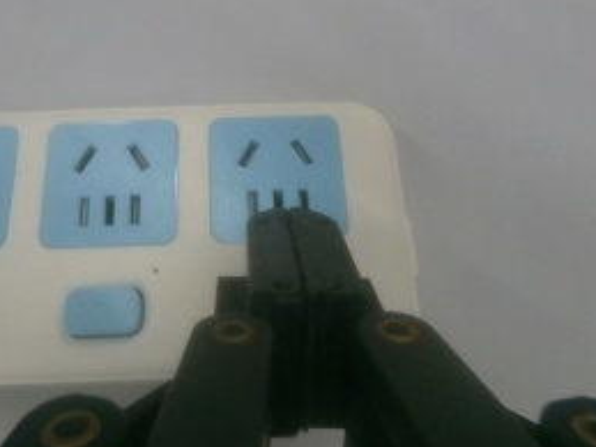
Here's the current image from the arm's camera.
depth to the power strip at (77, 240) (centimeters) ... 12
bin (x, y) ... not in view
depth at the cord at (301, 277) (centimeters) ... no cord visible
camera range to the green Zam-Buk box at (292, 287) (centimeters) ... no green Zam-Buk box visible
